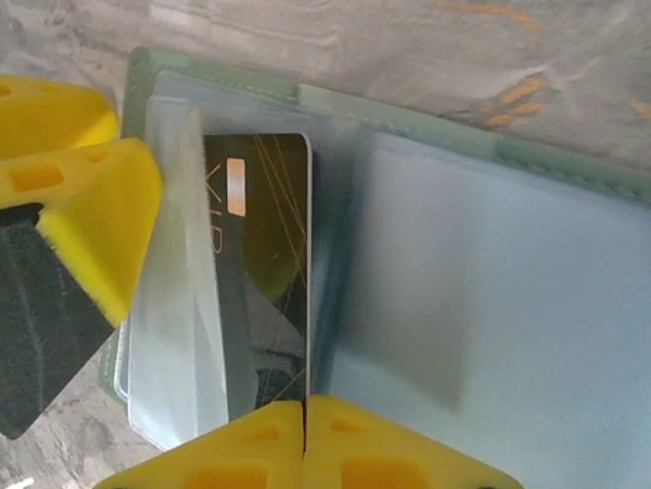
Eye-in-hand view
The distance between the lens and the card holder at x=509, y=303 is 9.5 cm.
In the comparison between pixel x=39, y=27 and the credit card at x=262, y=253, the closer to the camera is the credit card at x=262, y=253.
The distance between the camera and pixel x=380, y=265 comes out to 10.9 cm.
